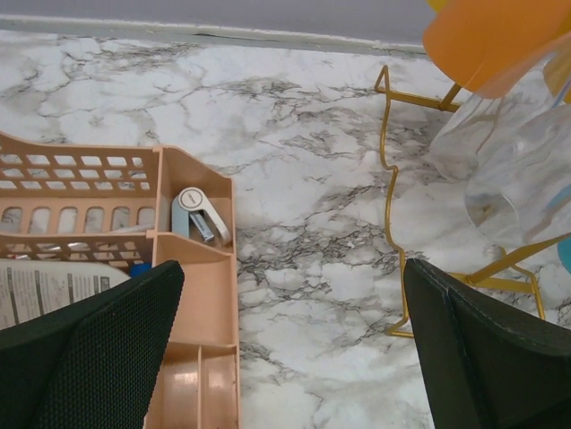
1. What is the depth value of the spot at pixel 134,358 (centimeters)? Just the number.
11.1
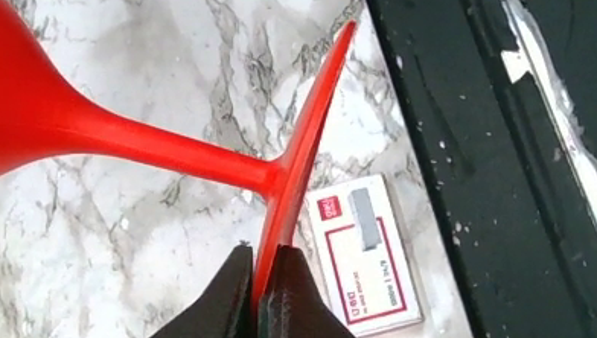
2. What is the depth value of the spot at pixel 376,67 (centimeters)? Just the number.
33.0
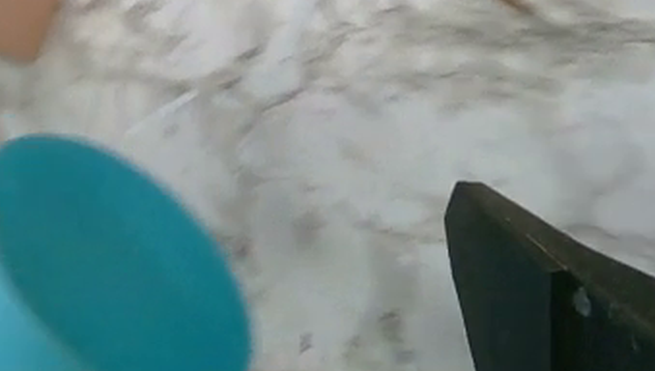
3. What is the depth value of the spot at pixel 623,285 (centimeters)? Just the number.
10.1
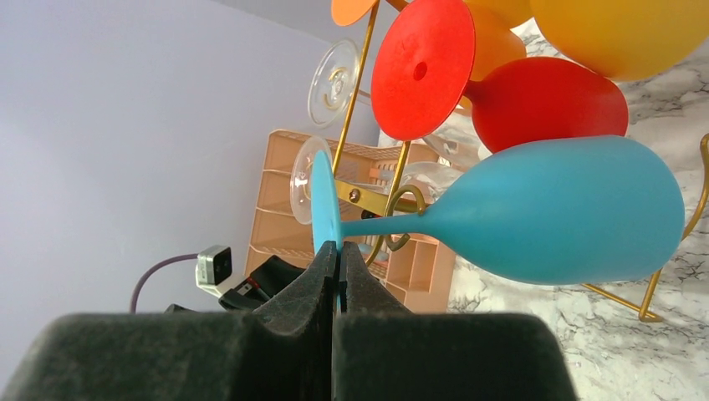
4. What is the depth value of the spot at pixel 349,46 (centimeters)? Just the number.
27.3
